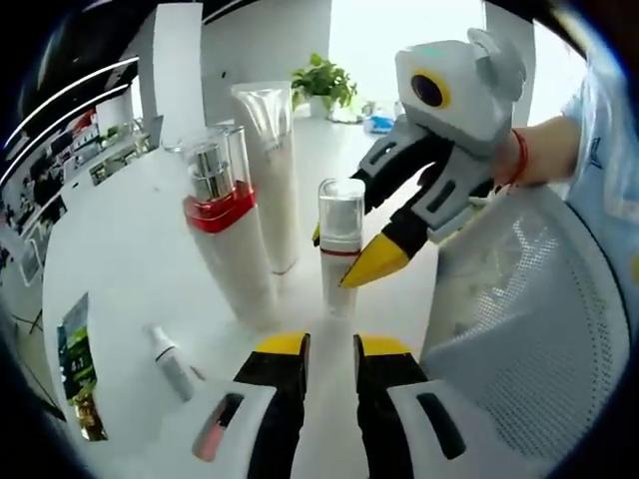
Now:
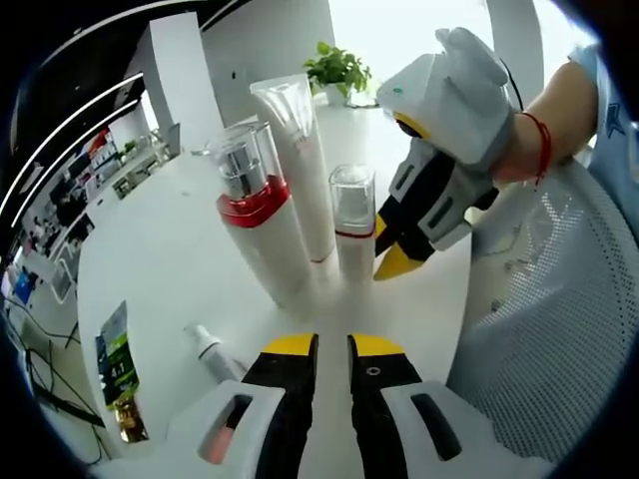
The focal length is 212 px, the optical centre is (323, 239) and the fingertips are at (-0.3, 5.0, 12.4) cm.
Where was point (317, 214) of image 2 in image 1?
[281, 225]
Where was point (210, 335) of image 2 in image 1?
[167, 339]
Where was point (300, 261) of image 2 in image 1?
[261, 272]
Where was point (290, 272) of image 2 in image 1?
[250, 282]
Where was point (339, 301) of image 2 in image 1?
[298, 315]
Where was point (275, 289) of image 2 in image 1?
[234, 298]
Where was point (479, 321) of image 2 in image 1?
[441, 343]
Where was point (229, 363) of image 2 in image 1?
[185, 369]
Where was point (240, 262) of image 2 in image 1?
[201, 268]
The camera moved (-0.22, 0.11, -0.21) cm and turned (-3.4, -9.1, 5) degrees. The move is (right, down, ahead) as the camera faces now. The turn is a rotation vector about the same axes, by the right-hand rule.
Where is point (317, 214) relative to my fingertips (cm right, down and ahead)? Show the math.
Match in image 1: (281, 225)
Lens distortion: small
With the camera's turn undone = (281, 225) rotated by (3.4, 9.1, -5) degrees = (313, 215)
Disparity in x = 313 - 317 = -4 px, too small to triangulate
Depth by eye ~ 16.1 cm
Right of the camera = (x - centre x) * depth / focal length = (317 - 323) * 16.1 / 212 = -0.5 cm
Down from the camera = (y - centre y) * depth / focal length = (214 - 239) * 16.1 / 212 = -1.9 cm
From the fingertips = (right, down, depth) - fingertips = (-0.5, -1.9, 16.1) - (-0.3, 5.0, 12.4) = (-0.2, -6.9, 3.7) cm
Between the fingers? no
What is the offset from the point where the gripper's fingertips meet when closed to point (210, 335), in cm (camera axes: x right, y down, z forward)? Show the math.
Match in image 1: (167, 339)
Lens distortion: too large to triangulate
Depth by eye ~ 16.6 cm
Right of the camera ~ -10.8 cm
Down from the camera ~ 9.2 cm
From the fingertips = (right, down, depth) - fingertips = (-10.8, 9.2, 16.6) - (-0.3, 5.0, 12.4) = (-10.5, 4.2, 4.2) cm
Between the fingers? no
